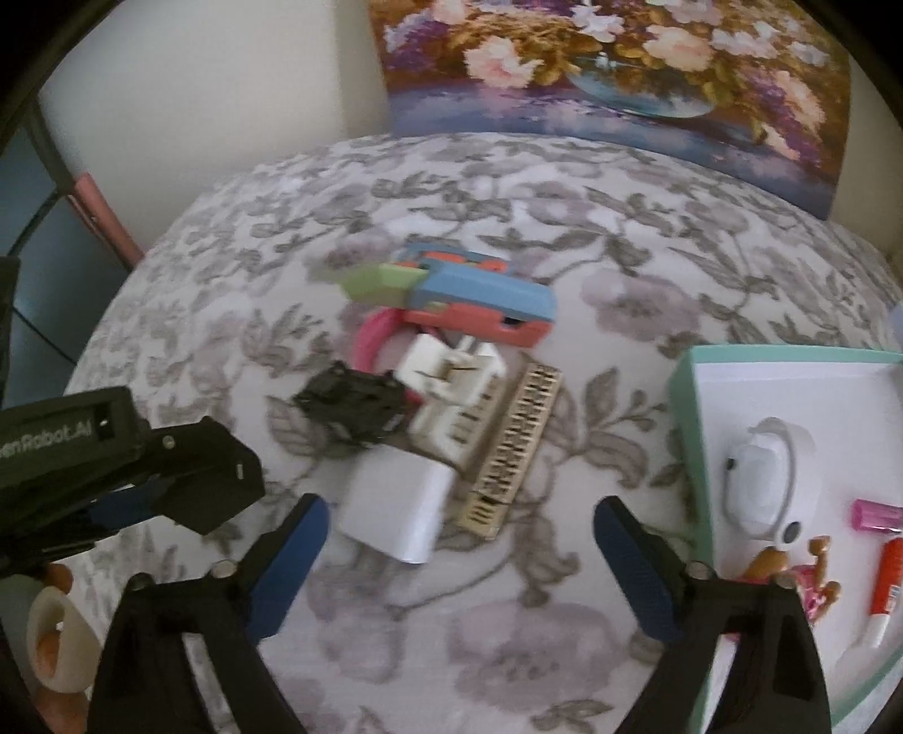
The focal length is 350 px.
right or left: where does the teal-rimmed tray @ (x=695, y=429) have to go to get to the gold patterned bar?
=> left
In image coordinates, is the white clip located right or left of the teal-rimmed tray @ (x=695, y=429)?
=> left
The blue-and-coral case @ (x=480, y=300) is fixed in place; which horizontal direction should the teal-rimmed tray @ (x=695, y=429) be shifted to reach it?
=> left
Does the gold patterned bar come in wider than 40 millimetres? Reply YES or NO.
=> NO
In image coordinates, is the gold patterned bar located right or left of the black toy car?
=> right
